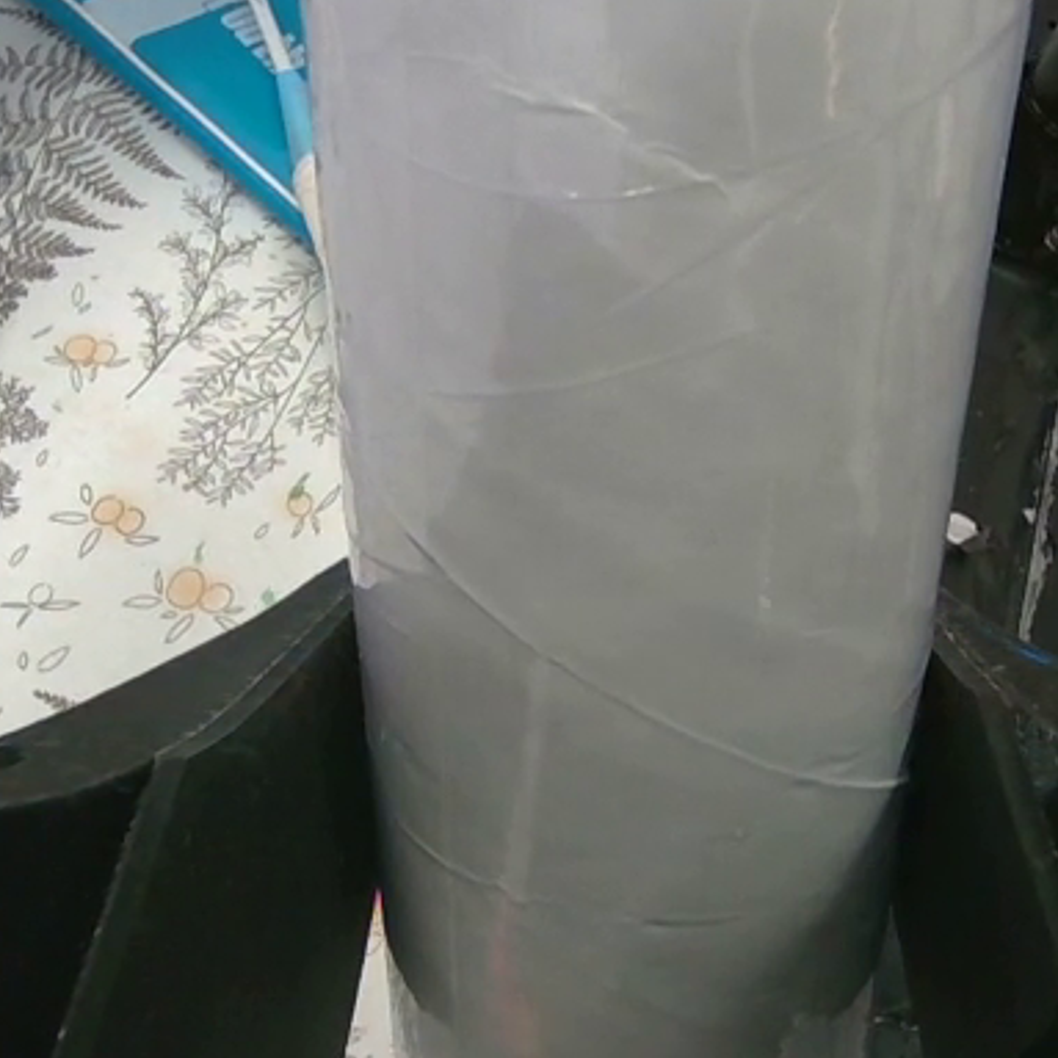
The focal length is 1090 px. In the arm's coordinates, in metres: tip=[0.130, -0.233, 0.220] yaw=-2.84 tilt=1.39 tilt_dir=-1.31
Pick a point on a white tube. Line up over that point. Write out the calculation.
White tube: at (669, 29)
Where the gripper would land: (634, 563)
Error right in the picture ≈ -0.015 m (measured in the arm's xy plane; from this camera angle, the point appears right of the landing spot)
Error up in the picture ≈ -0.001 m
Picture right, in the arm's axes = (cos(yaw), sin(yaw)) = (cos(-2.84), sin(-2.84)) = (-0.955, -0.297)
Picture up, in the arm's axes = (-sin(yaw), cos(yaw)) = (0.297, -0.955)
Move = error right × picture right + error up × picture up = -0.015 × (-0.955, -0.297) + (-0.001) × (0.297, -0.955) = (0.014, 0.005) m
Target = tip + move = (0.130, -0.233) + (0.014, 0.005) = (0.144, -0.228) m
Length of the move = √(0.014² + 0.005²) = 0.015 m
Lined up before moving (within 0.02 m)? 0.015 < 0.02, so yes
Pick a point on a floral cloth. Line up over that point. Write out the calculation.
Floral cloth: at (128, 484)
Where the gripper would land: (634, 563)
Error right in the picture ≈ -0.126 m
Error up in the picture ≈ 0.096 m
Picture right, in the arm's axes = (cos(yaw), sin(yaw)) = (cos(-2.84), sin(-2.84)) = (-0.955, -0.297)
Picture up, in the arm's axes = (-sin(yaw), cos(yaw)) = (0.297, -0.955)
Move = error right × picture right + error up × picture up = -0.126 × (-0.955, -0.297) + 0.096 × (0.297, -0.955) = (0.149, -0.054) m
Target = tip + move = (0.130, -0.233) + (0.149, -0.054) = (0.279, -0.287) m
Length of the move = √(0.149² + (-0.054)²) = 0.158 m
Lined up before moving (within 0.02 m)? 0.158 ≥ 0.02, so no
